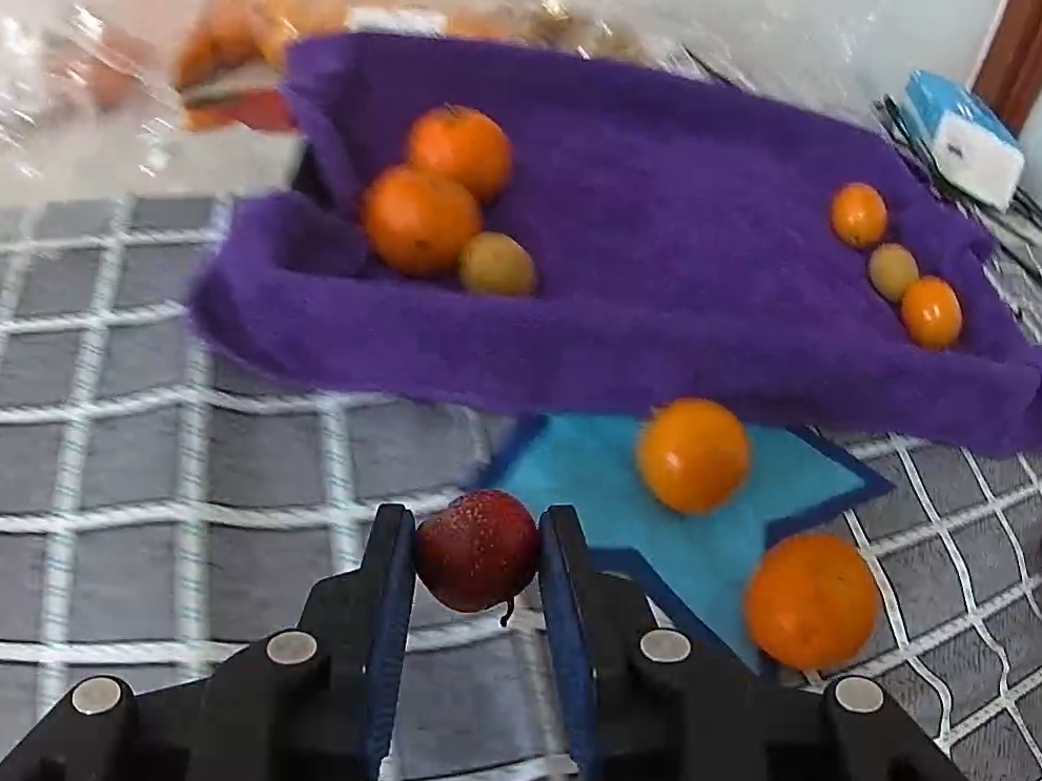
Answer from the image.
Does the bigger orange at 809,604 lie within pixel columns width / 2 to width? yes
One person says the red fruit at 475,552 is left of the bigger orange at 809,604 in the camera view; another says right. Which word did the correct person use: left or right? left
